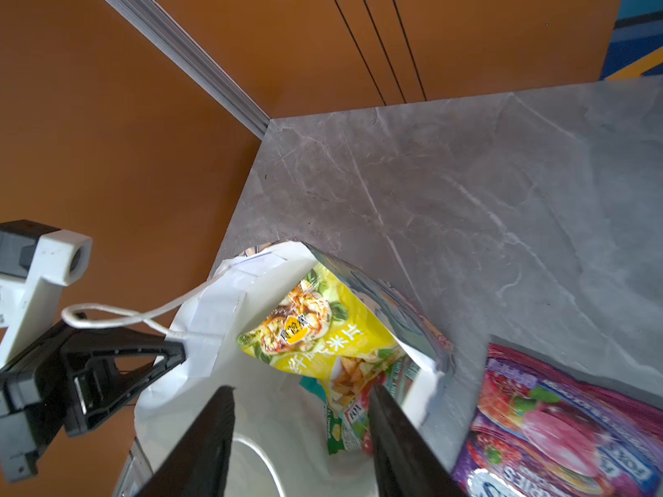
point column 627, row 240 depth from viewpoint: 0.319 m.
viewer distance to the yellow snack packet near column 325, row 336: 0.253 m.
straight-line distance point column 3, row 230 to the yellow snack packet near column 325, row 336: 0.239 m.
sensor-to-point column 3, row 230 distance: 0.154 m.
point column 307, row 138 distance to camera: 0.612 m.
